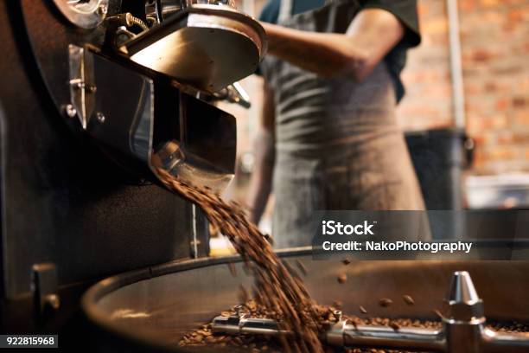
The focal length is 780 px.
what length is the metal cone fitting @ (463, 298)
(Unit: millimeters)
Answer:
75 mm
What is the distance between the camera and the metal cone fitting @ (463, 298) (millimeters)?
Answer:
1167 mm
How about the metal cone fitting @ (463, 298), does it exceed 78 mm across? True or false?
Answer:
false
